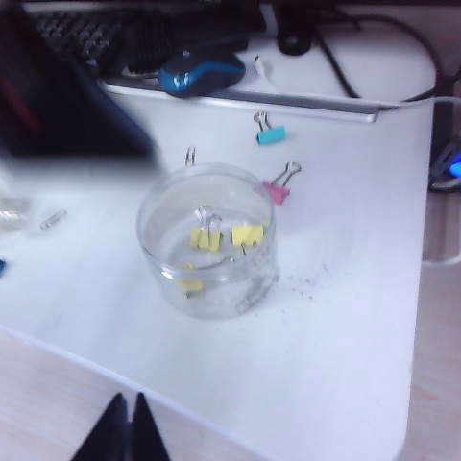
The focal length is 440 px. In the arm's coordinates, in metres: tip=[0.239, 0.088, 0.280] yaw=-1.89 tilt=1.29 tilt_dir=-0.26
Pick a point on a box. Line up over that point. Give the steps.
Box: pixel (245, 192)
Where the gripper would land: below the image
Offset right in the image ≈ 0.034 m
Offset up in the image ≈ 0.213 m
Image right, in the arm's axes = (cos(yaw), sin(yaw)) = (cos(-1.89), sin(-1.89)) = (-0.314, -0.949)
Image up, in the arm's axes = (-sin(yaw), cos(yaw)) = (0.949, -0.314)
Move = offset right · image right + offset up · image up = 0.034 · (-0.314, -0.949) + 0.213 · (0.949, -0.314) = (0.191, -0.099) m
Target = tip + move = (0.239, 0.088) + (0.191, -0.099) = (0.430, -0.011) m
Length of the move = √(0.191² + (-0.099)²) = 0.215 m
Already lined up (within 0.02 m)? 0.215 ≥ 0.02, so no
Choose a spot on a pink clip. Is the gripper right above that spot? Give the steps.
Pink clip: pixel (279, 187)
Where the gripper would land: below the image
Offset right in the image ≈ 0.064 m
Offset up in the image ≈ 0.250 m
Image right, in the arm's axes = (cos(yaw), sin(yaw)) = (cos(-1.89), sin(-1.89)) = (-0.314, -0.949)
Image up, in the arm's axes = (-sin(yaw), cos(yaw)) = (0.949, -0.314)
Move = offset right · image right + offset up · image up = 0.064 · (-0.314, -0.949) + 0.250 · (0.949, -0.314) = (0.217, -0.139) m
Target = tip + move = (0.239, 0.088) + (0.217, -0.139) = (0.456, -0.051) m
Length of the move = √(0.217² + (-0.139)²) = 0.258 m
Lined up (within 0.02 m)? 0.258 ≥ 0.02, so no
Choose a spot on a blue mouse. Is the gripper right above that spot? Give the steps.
Blue mouse: pixel (202, 72)
Where the gripper would land: below the image
Offset right in the image ≈ 0.004 m
Offset up in the image ≈ 0.389 m
Image right, in the arm's axes = (cos(yaw), sin(yaw)) = (cos(-1.89), sin(-1.89)) = (-0.314, -0.949)
Image up, in the arm's axes = (-sin(yaw), cos(yaw)) = (0.949, -0.314)
Move = offset right · image right + offset up · image up = 0.004 · (-0.314, -0.949) + 0.389 · (0.949, -0.314) = (0.368, -0.126) m
Target = tip + move = (0.239, 0.088) + (0.368, -0.126) = (0.607, -0.038) m
Length of the move = √(0.368² + (-0.126)²) = 0.389 m
Lined up (within 0.02 m)? 0.389 ≥ 0.02, so no
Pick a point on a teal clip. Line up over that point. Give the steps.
Teal clip: pixel (269, 133)
Where the gripper would land: below the image
Offset right in the image ≈ 0.063 m
Offset up in the image ≈ 0.312 m
Image right, in the arm's axes = (cos(yaw), sin(yaw)) = (cos(-1.89), sin(-1.89)) = (-0.314, -0.949)
Image up, in the arm's axes = (-sin(yaw), cos(yaw)) = (0.949, -0.314)
Move = offset right · image right + offset up · image up = 0.063 · (-0.314, -0.949) + 0.312 · (0.949, -0.314) = (0.276, -0.158) m
Target = tip + move = (0.239, 0.088) + (0.276, -0.158) = (0.515, -0.070) m
Length of the move = √(0.276² + (-0.158)²) = 0.318 m
Already lined up (within 0.02 m)? 0.318 ≥ 0.02, so no
